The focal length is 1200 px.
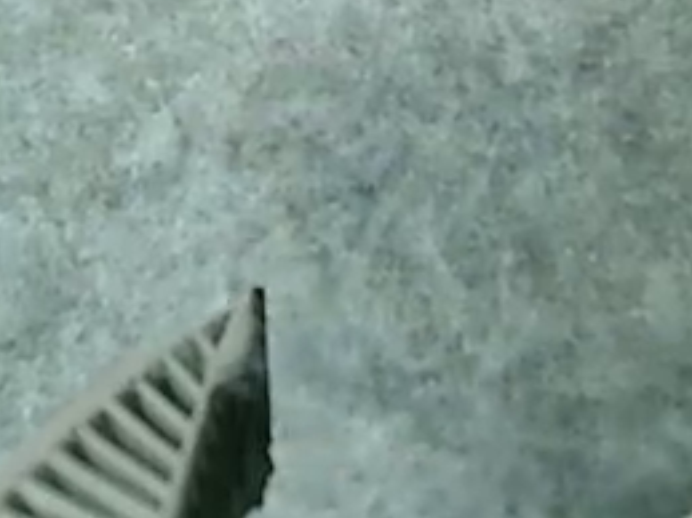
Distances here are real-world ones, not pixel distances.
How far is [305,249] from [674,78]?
0.167ft

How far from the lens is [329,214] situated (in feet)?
0.502

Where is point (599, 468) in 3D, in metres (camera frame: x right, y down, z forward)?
(0.031, 0.025, 0.149)

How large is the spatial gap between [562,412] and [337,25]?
5.6 centimetres

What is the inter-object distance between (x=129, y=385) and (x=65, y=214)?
5.4 centimetres

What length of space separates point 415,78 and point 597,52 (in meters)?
0.023

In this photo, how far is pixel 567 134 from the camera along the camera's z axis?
149 millimetres

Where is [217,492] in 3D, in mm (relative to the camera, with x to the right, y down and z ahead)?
(-11, 20, 106)

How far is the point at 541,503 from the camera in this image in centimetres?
15.0

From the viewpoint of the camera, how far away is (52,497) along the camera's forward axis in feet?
0.320

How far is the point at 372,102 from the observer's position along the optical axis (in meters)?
0.152

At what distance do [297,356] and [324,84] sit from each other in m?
0.035

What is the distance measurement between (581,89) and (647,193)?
15 millimetres

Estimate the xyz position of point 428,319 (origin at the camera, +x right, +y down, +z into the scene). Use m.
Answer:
(0.010, 0.007, 0.151)

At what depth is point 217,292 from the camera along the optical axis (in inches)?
6.10

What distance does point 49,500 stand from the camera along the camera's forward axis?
0.097 m

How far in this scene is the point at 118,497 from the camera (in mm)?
98

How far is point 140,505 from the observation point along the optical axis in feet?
0.318
